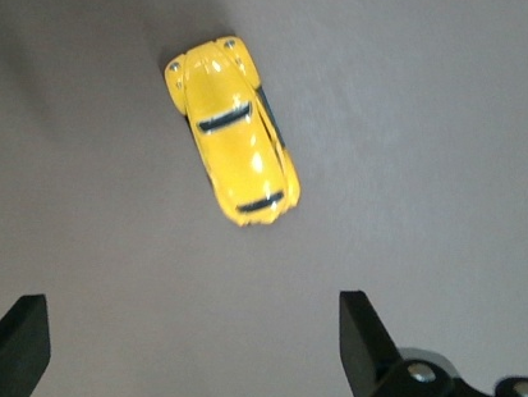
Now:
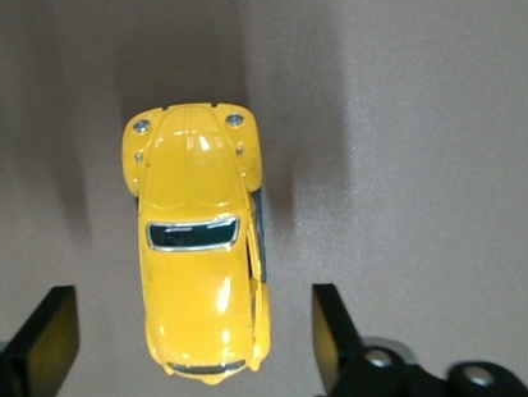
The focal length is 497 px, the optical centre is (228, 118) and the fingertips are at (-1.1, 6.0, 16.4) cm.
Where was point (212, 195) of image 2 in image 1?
[230, 93]
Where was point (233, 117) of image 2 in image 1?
[228, 43]
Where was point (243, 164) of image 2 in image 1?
[243, 70]
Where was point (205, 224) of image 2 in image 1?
[231, 112]
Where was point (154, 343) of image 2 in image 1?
[221, 194]
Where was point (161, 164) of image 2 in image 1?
[194, 85]
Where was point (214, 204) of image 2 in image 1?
[233, 98]
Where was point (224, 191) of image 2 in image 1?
[236, 89]
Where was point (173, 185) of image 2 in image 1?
[205, 95]
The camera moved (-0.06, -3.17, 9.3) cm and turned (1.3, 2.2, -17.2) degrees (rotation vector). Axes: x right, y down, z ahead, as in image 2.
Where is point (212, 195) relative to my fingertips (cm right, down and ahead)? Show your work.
In image 1: (230, 93)
Lens distortion: small
With the camera's turn undone = (230, 93) rotated by (-1.3, -2.2, 17.2) degrees = (217, 103)
Disparity in y = 103 - 195 = -92 px
Pixels from centre = 103 - 118 = -15 px
Depth = (focal length * move down - pixels from centre * move ahead) / disparity = (497 * (-3.17) - (-15) * 9.3) / (-92) = (-1575.49 - (-139.5)) / (-92) = -1435.99 / (-92) = 15.6 cm
Right of the camera = (x - centre x) * depth / focal length = (212 - 228) * 15.6 / 497 = -0.5 cm
Down from the camera = (y - centre y) * depth / focal length = (195 - 118) * 15.6 / 497 = 2.4 cm
Offset = (right, down, depth) - fingertips = (-0.5, 2.4, 15.6) - (-1.1, 6.0, 16.4) = (0.6, -3.6, -0.8) cm
Between the fingers? no
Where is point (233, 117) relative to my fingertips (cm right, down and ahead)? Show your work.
In image 1: (228, 43)
Lens distortion: small
With the camera's turn undone = (228, 43) rotated by (-1.3, -2.2, 17.2) degrees = (230, 55)
Disparity in y = 55 - 117 = -62 px
Pixels from centre = 55 - 118 = -63 px
Depth = (focal length * move down - pixels from centre * move ahead) / disparity = (497 * (-3.17) - (-63) * 9.3) / (-62) = (-1575.49 - (-585.9)) / (-62) = -989.59 / (-62) = 16.0 cm
Right of the camera = (x - centre x) * depth / focal length = (233 - 228) * 16.0 / 497 = 0.2 cm
Down from the camera = (y - centre y) * depth / focal length = (117 - 118) * 16.0 / 497 = 0.0 cm
Offset = (right, down, depth) - fingertips = (0.2, 0.0, 16.0) - (-1.1, 6.0, 16.4) = (1.3, -6.0, -0.4) cm
Between the fingers? no
